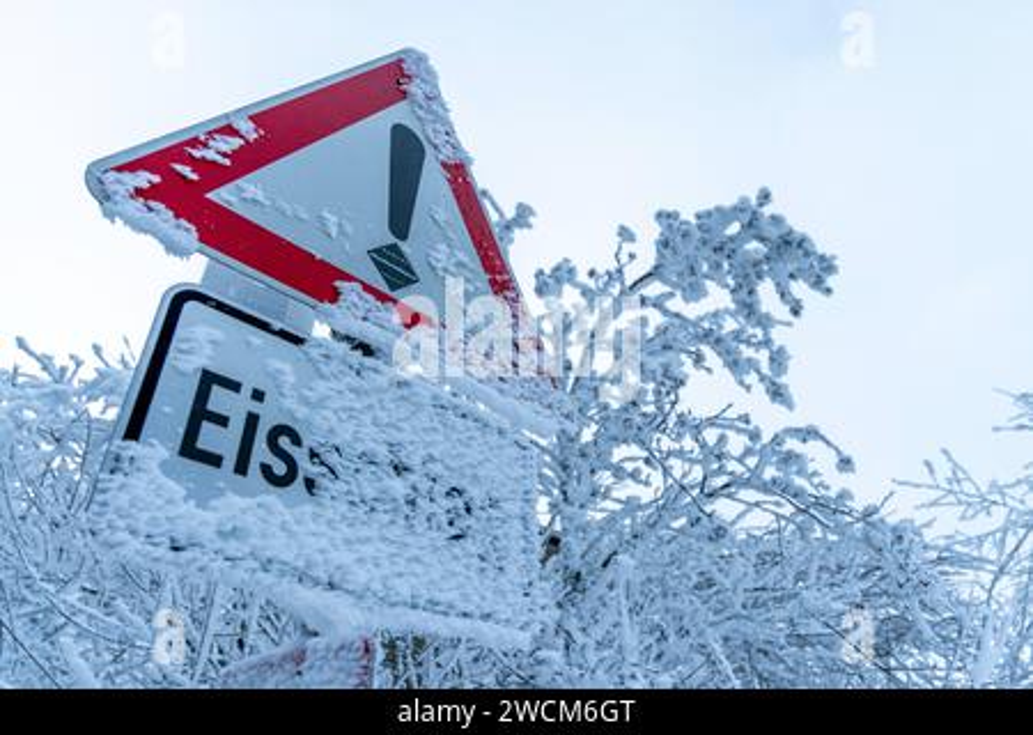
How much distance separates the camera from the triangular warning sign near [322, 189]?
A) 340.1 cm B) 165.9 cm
B) 165.9 cm
